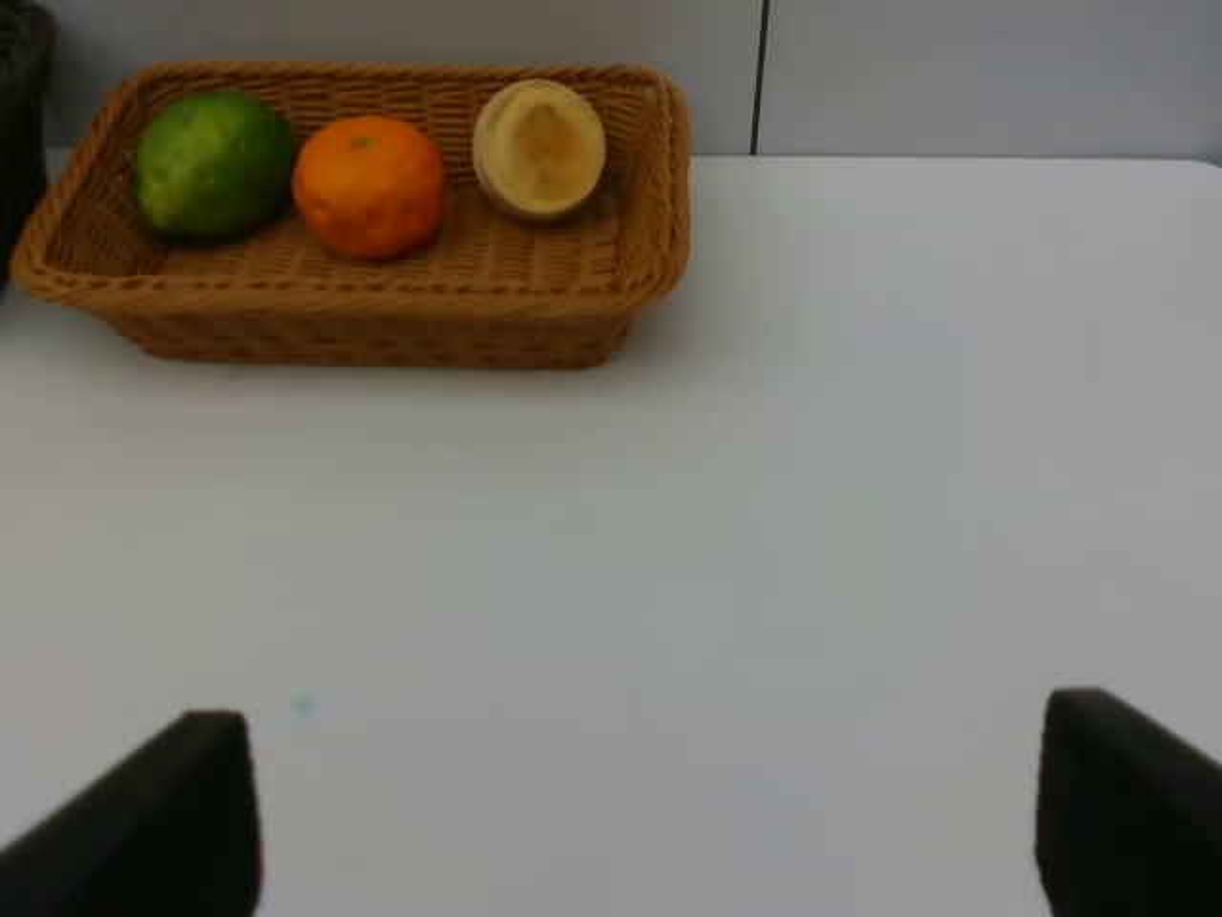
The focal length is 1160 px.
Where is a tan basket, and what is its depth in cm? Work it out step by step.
Pixel: (384, 316)
Edges: (35, 211), (688, 218)
Apparent size = sqrt((688 - 35)^2 + (218 - 211)^2) = 653 px
True size: about 31.6 cm
Depth = focal length * true size / apparent size = 1160 * 31.6 / 653 = 56.1 cm
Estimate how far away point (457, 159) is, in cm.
69.8
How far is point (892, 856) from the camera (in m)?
0.412
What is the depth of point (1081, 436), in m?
0.567
